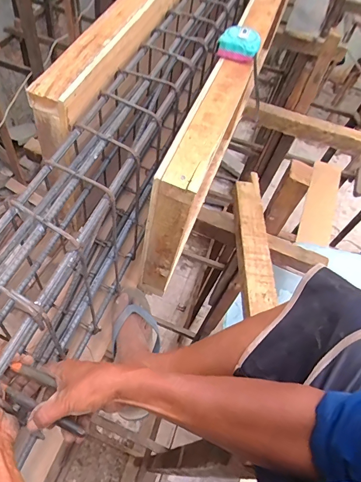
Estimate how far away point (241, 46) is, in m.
0.699
